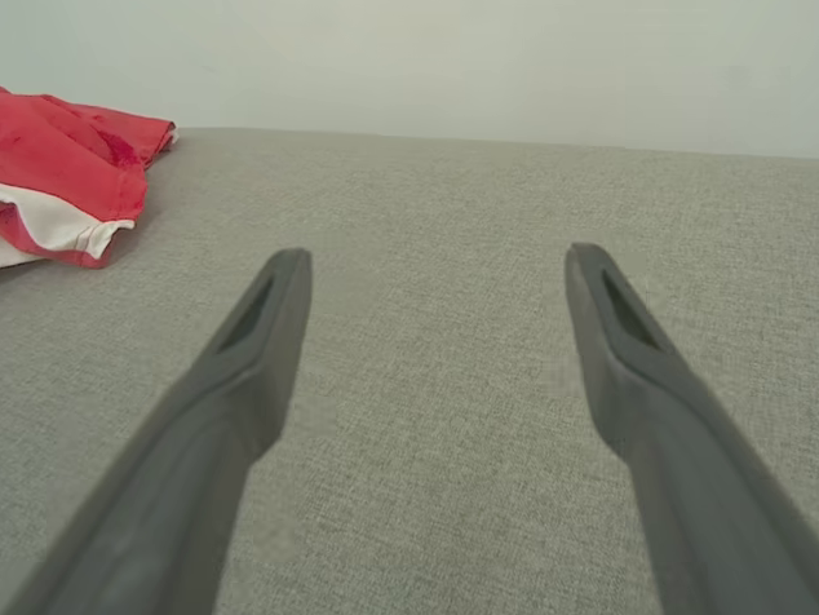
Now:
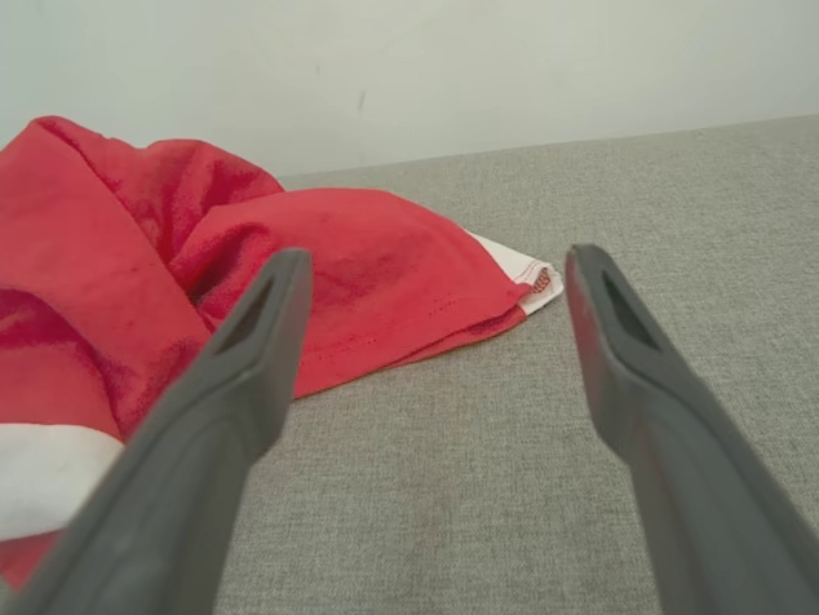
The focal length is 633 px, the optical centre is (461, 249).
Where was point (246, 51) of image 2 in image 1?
[625, 2]
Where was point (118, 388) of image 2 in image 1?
hidden
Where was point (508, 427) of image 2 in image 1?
out of view
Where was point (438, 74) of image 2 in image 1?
out of view
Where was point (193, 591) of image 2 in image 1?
on the gripper
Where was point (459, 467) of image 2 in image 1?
out of view
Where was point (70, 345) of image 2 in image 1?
hidden
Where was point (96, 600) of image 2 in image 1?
on the gripper
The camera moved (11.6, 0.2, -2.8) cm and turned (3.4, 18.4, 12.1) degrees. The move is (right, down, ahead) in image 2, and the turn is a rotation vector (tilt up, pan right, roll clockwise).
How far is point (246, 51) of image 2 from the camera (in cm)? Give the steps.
In image 1: (625, 2)
Lens distortion: small
Corrected for the turn = (625, 2) rotated by (-3.4, -18.4, -12.1) degrees = (369, 42)
Disparity in x = 369 - 246 = 123 px
Pixels from centre = 369 - 461 = -92 px
Depth = (focal length * move right - pixels from centre * move ahead) / disparity = (633 * 11.6 - (-92) * (-2.8)) / 123 = (7342.8 - 257.6) / 123 = 7085.2 / 123 = 57.6 cm
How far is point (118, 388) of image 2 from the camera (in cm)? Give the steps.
In image 1: hidden, so can't triangulate
Estimated depth: about 20.3 cm
